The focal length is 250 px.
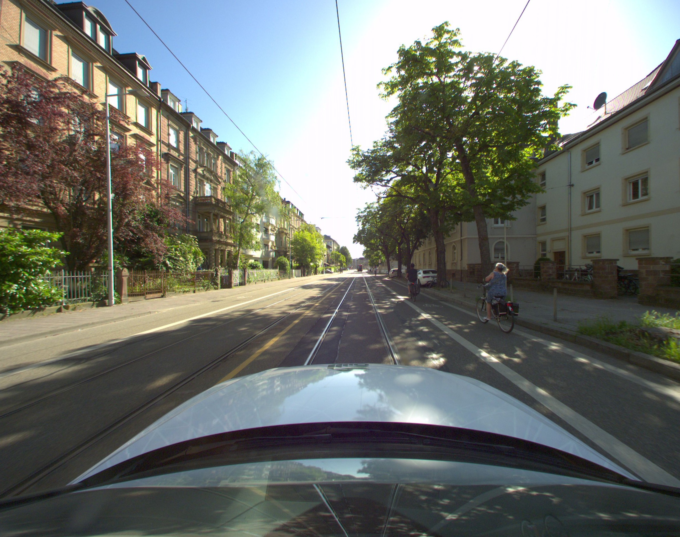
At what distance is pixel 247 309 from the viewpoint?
395 inches

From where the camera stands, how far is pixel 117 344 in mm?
5467

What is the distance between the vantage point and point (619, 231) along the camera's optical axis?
15318mm

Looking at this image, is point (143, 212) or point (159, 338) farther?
point (143, 212)

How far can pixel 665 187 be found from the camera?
1296cm

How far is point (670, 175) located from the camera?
1278 centimetres

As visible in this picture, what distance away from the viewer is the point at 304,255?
164 ft

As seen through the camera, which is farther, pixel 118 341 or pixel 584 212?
pixel 584 212

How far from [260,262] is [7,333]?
35.8 meters

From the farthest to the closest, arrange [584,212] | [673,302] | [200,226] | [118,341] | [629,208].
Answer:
[200,226] → [584,212] → [629,208] → [673,302] → [118,341]

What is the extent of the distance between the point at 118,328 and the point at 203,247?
19.8 m

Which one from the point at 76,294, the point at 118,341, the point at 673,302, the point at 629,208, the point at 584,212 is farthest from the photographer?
the point at 584,212

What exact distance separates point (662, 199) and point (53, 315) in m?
27.1

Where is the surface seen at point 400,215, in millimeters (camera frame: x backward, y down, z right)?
(-28372, -5650, 6183)

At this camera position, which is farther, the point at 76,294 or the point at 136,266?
the point at 136,266

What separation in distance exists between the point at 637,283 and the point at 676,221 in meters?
7.98

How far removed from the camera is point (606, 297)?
9.95 m

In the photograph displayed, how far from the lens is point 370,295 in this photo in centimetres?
1460

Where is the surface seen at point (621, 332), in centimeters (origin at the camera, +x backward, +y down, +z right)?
(-485, 123, 528)

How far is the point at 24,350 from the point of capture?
17.3 ft

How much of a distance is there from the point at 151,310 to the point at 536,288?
18.5 m

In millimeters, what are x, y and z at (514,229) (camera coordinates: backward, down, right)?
(-22476, -3245, 14964)

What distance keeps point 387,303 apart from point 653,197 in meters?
15.6
